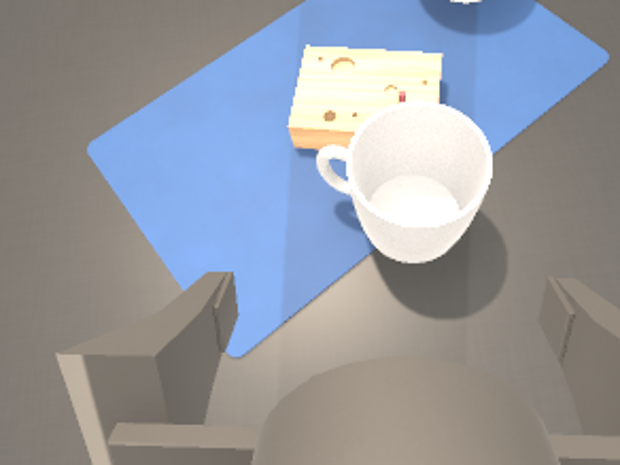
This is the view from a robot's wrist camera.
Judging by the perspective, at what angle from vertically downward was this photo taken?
~24 degrees.
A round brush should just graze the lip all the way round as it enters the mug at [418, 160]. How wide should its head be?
~9.2 cm.
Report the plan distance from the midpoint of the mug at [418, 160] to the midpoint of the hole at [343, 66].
~14.7 cm.
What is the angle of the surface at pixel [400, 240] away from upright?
~3 degrees.
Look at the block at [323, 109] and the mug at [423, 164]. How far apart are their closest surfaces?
~1.1 cm.
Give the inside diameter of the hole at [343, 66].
~2.2 cm.
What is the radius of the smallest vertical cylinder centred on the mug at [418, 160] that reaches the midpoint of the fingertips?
~13.3 cm.
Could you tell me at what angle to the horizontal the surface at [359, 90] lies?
~0 degrees.
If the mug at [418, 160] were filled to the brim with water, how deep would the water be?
~9.1 cm.
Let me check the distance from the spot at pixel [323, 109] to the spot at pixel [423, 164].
~9.9 cm.
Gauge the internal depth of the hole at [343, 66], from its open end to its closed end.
~0.6 cm.
